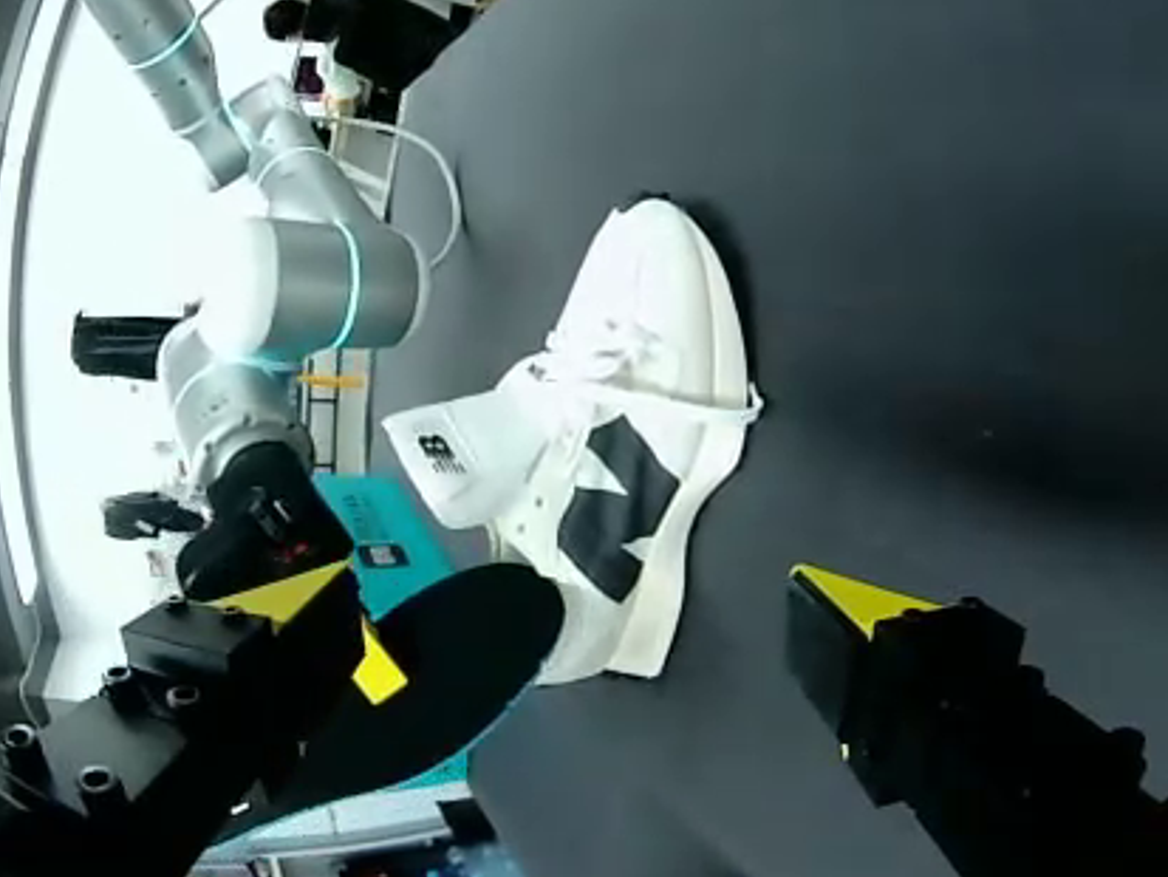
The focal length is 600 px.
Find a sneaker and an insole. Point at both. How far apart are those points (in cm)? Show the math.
Sneaker: pixel (632, 408), depth ≈ 28.4 cm
Insole: pixel (434, 666), depth ≈ 25.6 cm
Difference across the image ≈ 15.7 cm
Depth difference = 28.4 - 25.6 = 2.8 cm
Total distance = √(difference across the image² + depth difference²) = √(15.7² + 2.8²) = 15.9 cm
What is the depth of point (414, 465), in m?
0.253
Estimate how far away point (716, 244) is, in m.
0.322
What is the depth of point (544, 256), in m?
0.499
